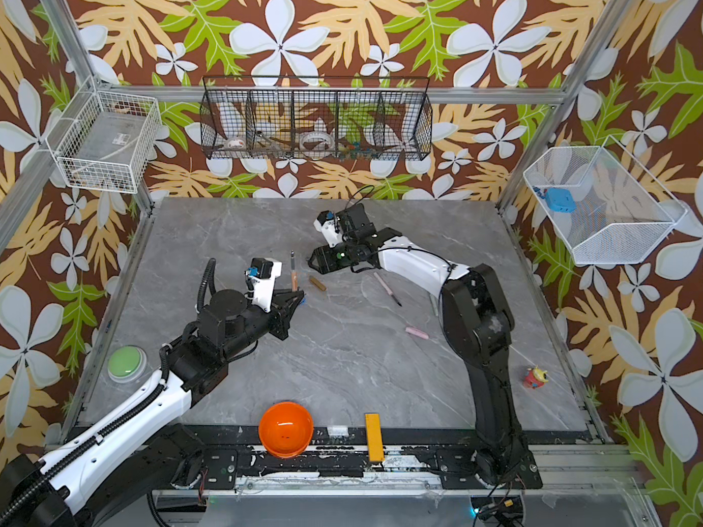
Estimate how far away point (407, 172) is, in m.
1.173
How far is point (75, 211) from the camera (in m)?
0.890
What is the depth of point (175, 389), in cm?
52.6
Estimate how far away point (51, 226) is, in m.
0.804
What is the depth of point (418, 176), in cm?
118.7
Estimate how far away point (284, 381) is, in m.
0.874
